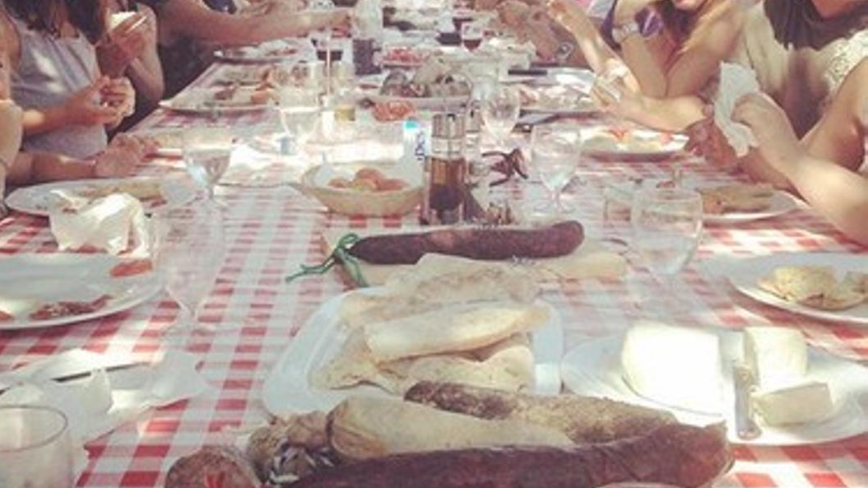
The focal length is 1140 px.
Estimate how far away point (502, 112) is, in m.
2.930
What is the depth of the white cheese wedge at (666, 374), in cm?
136.9
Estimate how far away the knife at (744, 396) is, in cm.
129.6
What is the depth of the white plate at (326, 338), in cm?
147.9
